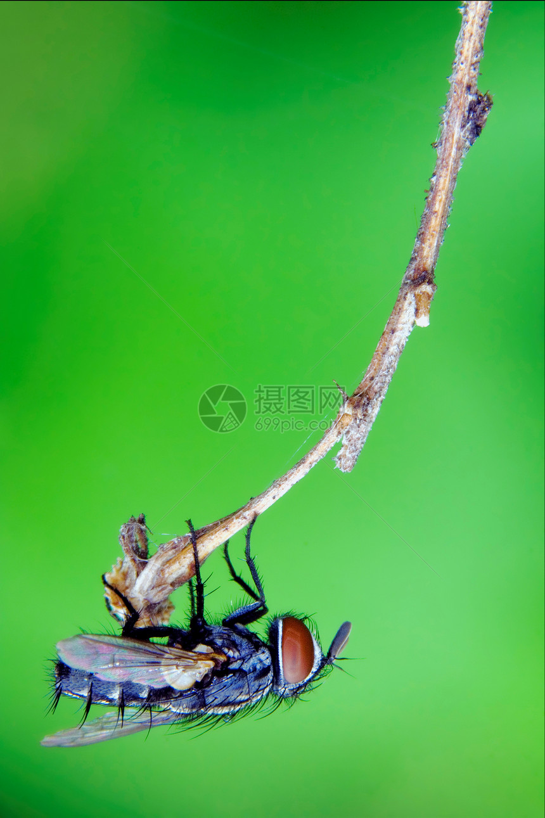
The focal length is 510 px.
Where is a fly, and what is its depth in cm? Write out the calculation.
Position in the image: (189, 666)
Endpoints: (54, 696), (348, 630)
Apparent size = √((348 - 54)² + (696 - 630)²) = 301 px
Physical size ≈ 1.0 cm
Depth = focal length × physical size / apparent size = 510 × 1.0 / 301 = 1.7 cm
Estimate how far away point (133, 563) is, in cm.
1.7
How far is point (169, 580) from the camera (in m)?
0.016
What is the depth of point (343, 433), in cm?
1.6
